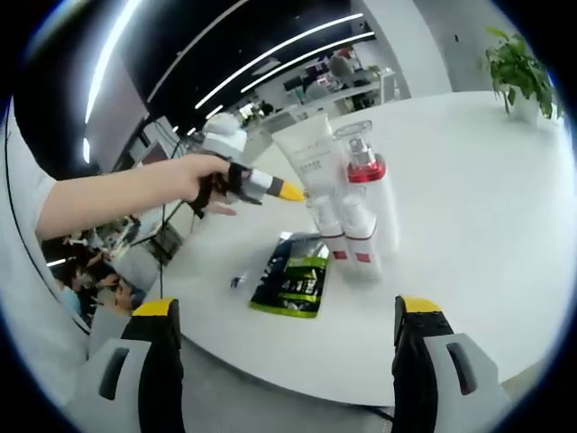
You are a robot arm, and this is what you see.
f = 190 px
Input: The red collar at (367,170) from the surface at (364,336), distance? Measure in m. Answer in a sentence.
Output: A straight line from the red collar at (367,170) to the surface at (364,336) would be 0.168 metres long.
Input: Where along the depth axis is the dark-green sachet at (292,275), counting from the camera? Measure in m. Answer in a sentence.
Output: From the viewpoint of this photo, the dark-green sachet at (292,275) is 0.277 metres away.
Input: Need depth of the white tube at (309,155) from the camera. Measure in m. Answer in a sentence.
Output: The distance from the camera to the white tube at (309,155) is 0.184 metres.
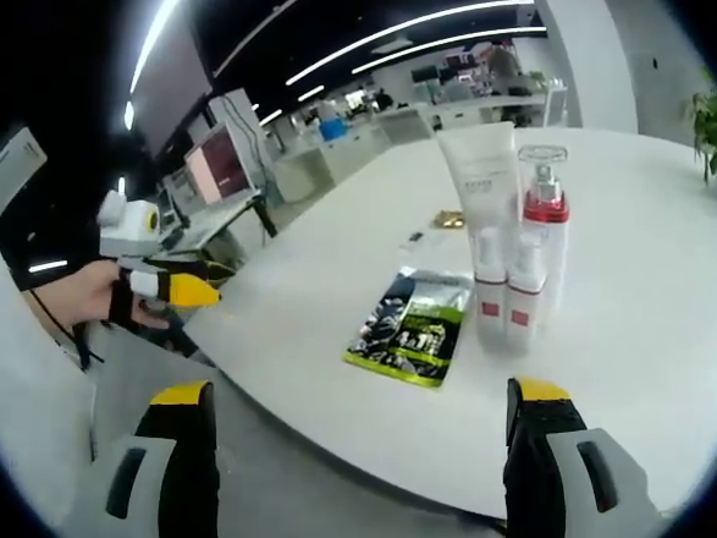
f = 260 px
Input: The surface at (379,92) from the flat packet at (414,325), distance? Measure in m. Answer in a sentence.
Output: A straight line from the surface at (379,92) to the flat packet at (414,325) would be 4.911 metres long.
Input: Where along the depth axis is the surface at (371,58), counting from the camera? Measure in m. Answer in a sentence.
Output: From the viewpoint of this photo, the surface at (371,58) is 3.522 metres away.
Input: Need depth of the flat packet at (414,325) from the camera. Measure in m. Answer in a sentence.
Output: The distance from the camera to the flat packet at (414,325) is 0.275 metres.
